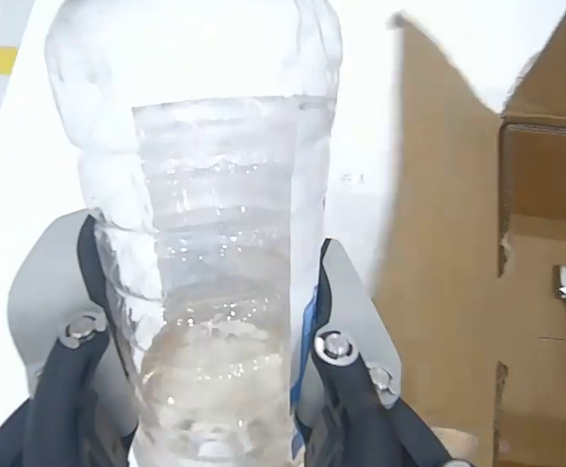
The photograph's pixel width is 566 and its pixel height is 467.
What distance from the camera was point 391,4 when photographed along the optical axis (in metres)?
0.48

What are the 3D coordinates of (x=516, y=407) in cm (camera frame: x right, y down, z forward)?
(20.3, 15.2, 37.2)

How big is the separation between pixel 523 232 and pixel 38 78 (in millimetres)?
546

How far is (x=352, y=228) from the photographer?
412mm

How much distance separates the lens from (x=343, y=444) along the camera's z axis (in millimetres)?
74

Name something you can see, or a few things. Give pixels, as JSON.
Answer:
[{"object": "clear plastic bottle", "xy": [196, 154]}]

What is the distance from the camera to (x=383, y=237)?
1.352 ft

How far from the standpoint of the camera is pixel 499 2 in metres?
0.49

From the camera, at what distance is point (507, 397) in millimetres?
374

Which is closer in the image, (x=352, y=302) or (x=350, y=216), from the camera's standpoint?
(x=352, y=302)

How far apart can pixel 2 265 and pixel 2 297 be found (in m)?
0.03

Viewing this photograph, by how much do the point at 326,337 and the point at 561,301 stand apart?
391mm

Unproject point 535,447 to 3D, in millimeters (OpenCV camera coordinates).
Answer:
(217, 184, 364)

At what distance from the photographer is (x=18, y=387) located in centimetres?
35.1

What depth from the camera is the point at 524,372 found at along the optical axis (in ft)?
1.25

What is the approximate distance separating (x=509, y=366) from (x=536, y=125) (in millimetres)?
217
